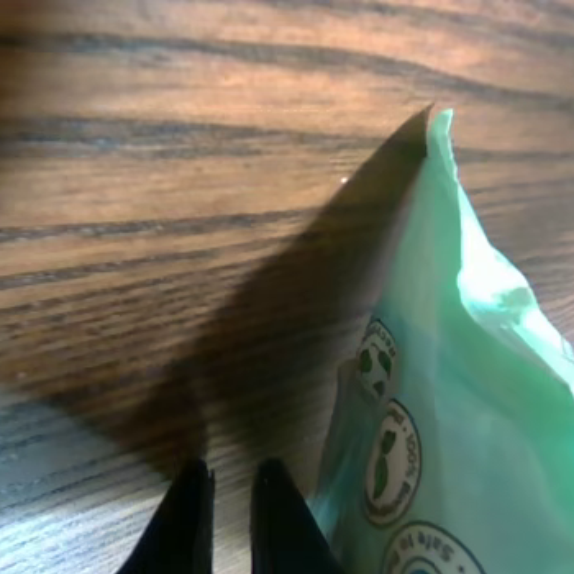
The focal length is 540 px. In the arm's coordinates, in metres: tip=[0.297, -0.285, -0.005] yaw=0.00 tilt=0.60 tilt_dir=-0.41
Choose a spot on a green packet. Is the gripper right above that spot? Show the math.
Green packet: pixel (510, 482)
Spot straight below the gripper: (208, 466)
Offset right in the picture ~ 0.018 m
Offset up in the picture ~ 0.031 m, ignoring height (the point only appears below the landing spot because of the viewpoint)
Picture right, in the arm's axes = (cos(yaw), sin(yaw)) = (cos(0.00), sin(0.00)) = (1.000, 0.000)
Picture up, in the arm's axes = (-sin(yaw), cos(yaw)) = (0.000, 1.000)
Move = offset right * picture right + offset up * picture up = 0.018 * (1.000, 0.000) + 0.031 * (0.000, 1.000) = (0.018, 0.031) m
Goal = tip + move = (0.297, -0.285) + (0.018, 0.031) = (0.315, -0.254) m
Length of the move = sqrt(0.018**2 + 0.031**2) = 0.036 m
Lined up (within 0.02 m)? 0.036 >= 0.02, so no
